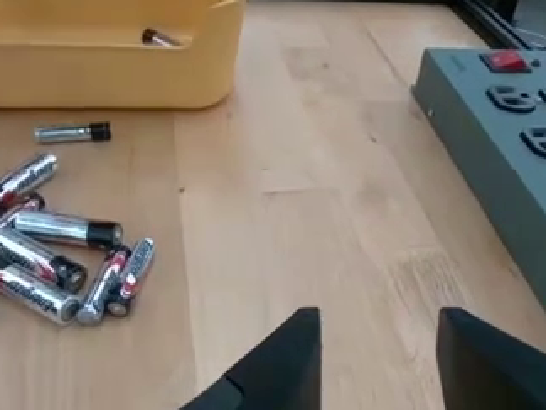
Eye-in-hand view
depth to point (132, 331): 24.4 cm
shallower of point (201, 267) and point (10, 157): point (201, 267)
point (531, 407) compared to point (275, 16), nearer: point (531, 407)
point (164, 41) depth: 41.3 cm
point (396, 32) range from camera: 52.0 cm
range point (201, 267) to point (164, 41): 20.7 cm
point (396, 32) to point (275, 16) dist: 11.6 cm
